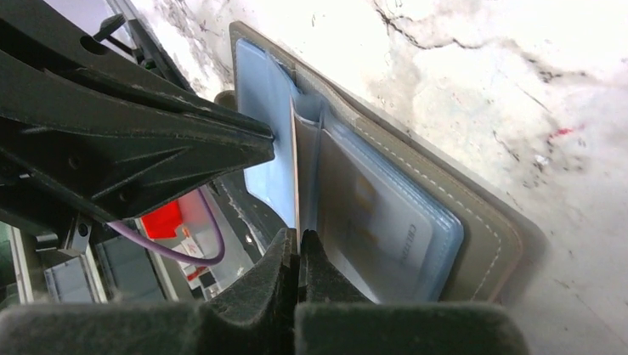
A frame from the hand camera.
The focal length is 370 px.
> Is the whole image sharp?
No, the bottom foreground is blurry.
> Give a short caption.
Robot grippers handling an open wallet with clear sleeves
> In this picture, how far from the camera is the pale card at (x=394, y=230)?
About 11.3 cm.
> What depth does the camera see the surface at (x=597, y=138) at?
I'd estimate 6.5 cm.
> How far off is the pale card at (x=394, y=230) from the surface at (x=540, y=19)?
Looks like 6.7 cm.
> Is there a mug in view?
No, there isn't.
